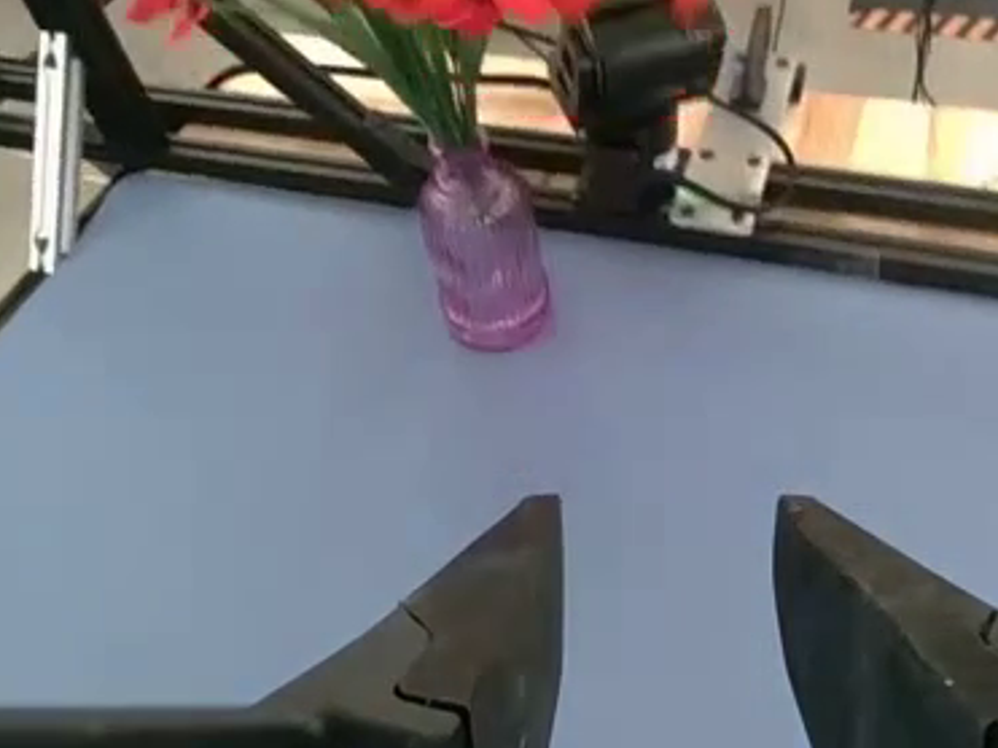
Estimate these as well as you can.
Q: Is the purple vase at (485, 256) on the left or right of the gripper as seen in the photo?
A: The purple vase at (485, 256)? left.
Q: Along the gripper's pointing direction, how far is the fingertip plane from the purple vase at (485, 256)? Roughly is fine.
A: 14 inches from the fingertips.
